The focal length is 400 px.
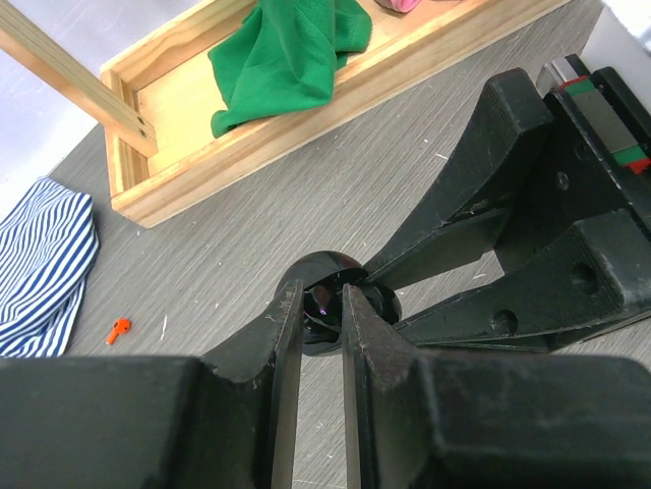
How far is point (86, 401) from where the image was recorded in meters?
0.03

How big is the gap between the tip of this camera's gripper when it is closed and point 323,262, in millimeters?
16

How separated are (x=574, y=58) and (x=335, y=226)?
0.866 feet

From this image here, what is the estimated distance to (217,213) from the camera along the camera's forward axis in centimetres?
41.9

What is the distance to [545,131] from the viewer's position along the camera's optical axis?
4.19 inches

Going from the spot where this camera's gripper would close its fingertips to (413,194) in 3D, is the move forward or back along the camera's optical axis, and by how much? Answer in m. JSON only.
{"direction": "forward", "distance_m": 0.202}

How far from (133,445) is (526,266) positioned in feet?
0.35

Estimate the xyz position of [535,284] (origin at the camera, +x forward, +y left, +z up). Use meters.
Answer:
(0.109, -0.058, -0.011)

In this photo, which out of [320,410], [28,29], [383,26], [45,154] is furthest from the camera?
[45,154]

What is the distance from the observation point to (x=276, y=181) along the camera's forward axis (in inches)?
16.06

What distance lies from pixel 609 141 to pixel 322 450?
0.924 ft

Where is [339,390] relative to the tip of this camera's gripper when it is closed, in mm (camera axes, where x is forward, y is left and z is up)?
(163, -13, -96)

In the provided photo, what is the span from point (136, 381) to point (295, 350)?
0.290 feet

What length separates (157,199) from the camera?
406 mm

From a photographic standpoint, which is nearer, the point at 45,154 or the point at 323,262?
the point at 323,262

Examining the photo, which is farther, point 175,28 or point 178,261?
point 175,28

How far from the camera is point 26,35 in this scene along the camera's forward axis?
0.34 metres

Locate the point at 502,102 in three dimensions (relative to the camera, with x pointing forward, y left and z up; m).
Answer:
(0.108, -0.048, 0.039)

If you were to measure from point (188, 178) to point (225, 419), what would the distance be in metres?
0.38

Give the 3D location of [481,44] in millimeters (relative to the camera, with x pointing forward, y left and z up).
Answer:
(377, -149, 193)

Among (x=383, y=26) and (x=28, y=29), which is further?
(x=383, y=26)

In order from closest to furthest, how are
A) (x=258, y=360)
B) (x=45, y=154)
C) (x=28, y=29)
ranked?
1. (x=258, y=360)
2. (x=28, y=29)
3. (x=45, y=154)

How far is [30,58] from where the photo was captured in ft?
1.13

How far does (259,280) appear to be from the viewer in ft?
1.22

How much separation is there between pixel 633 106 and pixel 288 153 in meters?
0.34

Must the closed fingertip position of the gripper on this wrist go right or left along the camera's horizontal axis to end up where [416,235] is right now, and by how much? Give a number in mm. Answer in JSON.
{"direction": "right", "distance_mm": 36}

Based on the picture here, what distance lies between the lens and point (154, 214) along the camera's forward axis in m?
0.42
